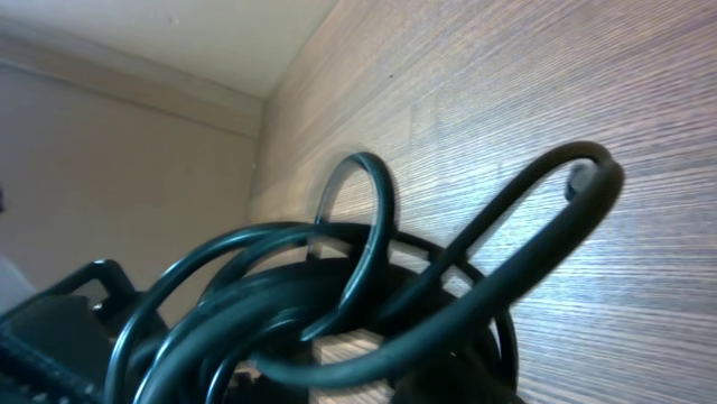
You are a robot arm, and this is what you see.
The point at (549, 91) appears at a camera distance of 0.235 meters.
The point at (550, 377) appears at a camera distance of 0.201 meters.
The point at (584, 326) appears at a camera distance of 0.191 meters.
The point at (562, 275) appears at a camera distance of 0.206 meters.
The point at (25, 84) appears at a camera distance of 0.712 meters.
